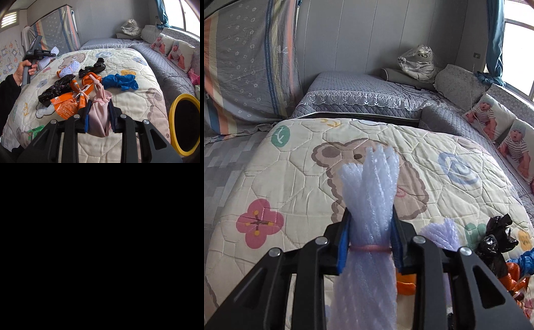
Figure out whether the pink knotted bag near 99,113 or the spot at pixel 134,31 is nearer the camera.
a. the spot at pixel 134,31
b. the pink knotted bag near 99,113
b. the pink knotted bag near 99,113
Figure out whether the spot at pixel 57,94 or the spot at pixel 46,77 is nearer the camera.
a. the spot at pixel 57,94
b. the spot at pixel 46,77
a. the spot at pixel 57,94
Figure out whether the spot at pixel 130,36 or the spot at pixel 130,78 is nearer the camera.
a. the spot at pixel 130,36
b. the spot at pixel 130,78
b. the spot at pixel 130,78
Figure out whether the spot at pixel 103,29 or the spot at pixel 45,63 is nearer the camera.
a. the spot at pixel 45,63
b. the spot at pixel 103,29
a. the spot at pixel 45,63
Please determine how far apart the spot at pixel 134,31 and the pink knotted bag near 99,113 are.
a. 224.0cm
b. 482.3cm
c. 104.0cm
a. 224.0cm
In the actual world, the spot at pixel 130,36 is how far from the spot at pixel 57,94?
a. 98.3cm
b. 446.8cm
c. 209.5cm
c. 209.5cm
